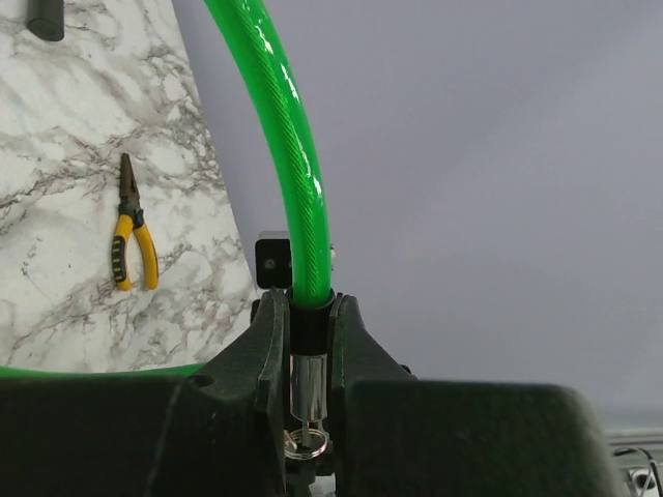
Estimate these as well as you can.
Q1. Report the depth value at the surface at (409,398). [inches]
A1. ~1.3 inches

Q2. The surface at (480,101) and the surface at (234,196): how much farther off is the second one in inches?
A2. ~4.7 inches

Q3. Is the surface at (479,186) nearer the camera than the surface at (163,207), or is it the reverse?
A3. the surface at (163,207)

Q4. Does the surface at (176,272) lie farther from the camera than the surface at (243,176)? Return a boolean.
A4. false

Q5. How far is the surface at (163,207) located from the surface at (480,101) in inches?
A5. ~19.1 inches

